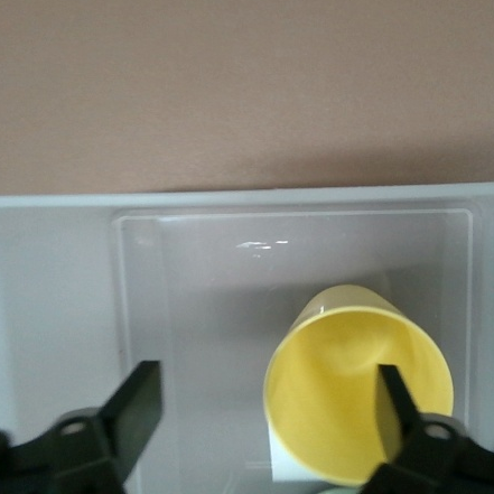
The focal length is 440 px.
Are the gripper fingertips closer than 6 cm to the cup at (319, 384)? no
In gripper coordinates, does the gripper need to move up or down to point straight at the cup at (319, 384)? down
